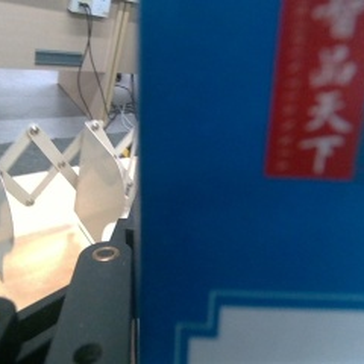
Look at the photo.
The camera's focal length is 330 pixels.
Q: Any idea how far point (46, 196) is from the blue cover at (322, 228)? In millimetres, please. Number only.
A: 473
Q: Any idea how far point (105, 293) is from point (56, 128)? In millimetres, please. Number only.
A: 1835
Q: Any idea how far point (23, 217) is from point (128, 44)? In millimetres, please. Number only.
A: 1460
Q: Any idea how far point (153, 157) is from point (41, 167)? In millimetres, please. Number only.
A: 1538
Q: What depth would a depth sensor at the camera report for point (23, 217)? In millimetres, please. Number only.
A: 427
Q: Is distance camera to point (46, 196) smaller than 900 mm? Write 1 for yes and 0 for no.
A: 1
